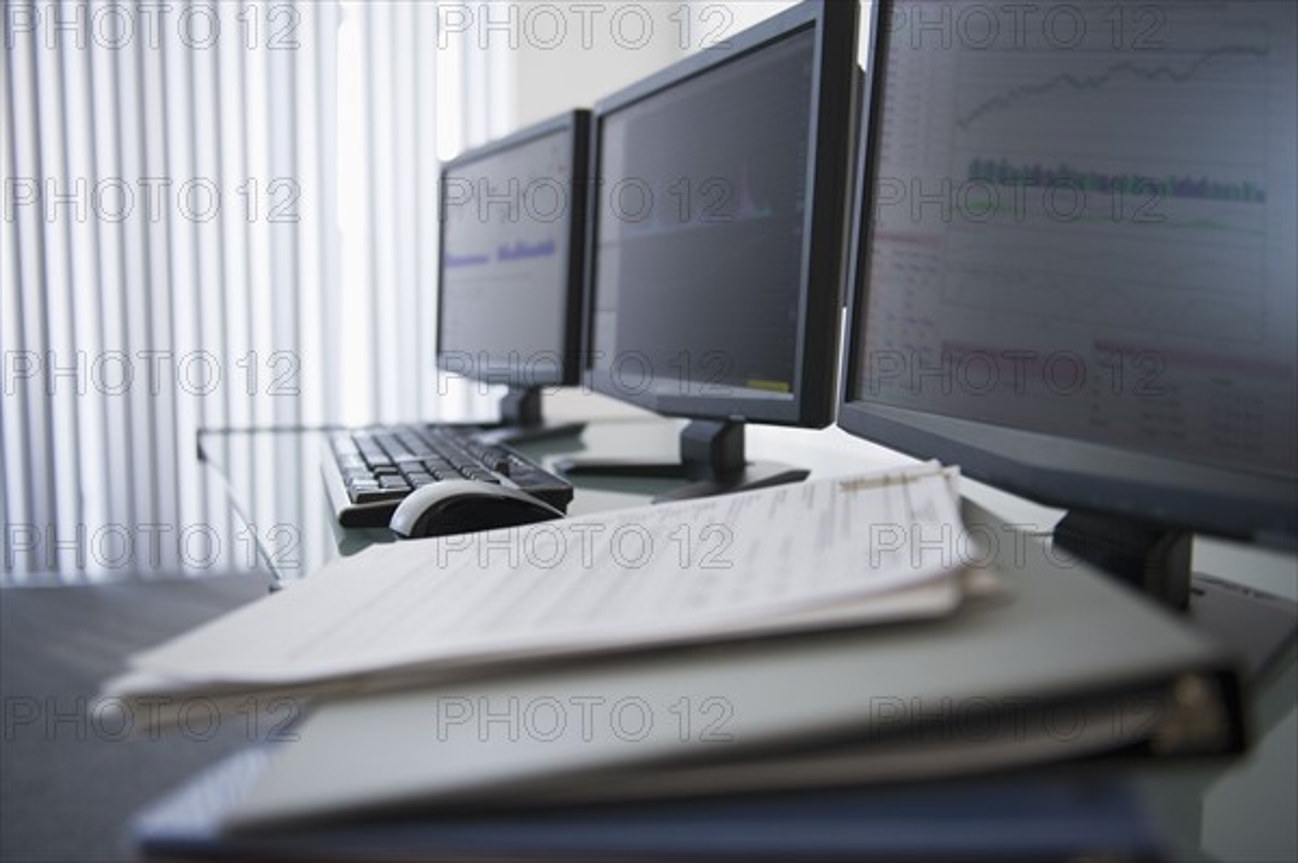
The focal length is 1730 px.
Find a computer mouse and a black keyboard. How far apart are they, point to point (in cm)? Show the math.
Computer mouse: pixel (466, 509), depth ≈ 96.1 cm
Black keyboard: pixel (422, 463), depth ≈ 121.6 cm
Offset in the image plane ≈ 6.1 cm
Depth offset = 121.6 - 96.1 = 25.5 cm
Total distance = √(offset in the image plane² + depth offset²) = √(6.1² + 25.5²) = 26.2 cm
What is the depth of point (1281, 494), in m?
0.697
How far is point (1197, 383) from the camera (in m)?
0.739
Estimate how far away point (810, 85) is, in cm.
106.8
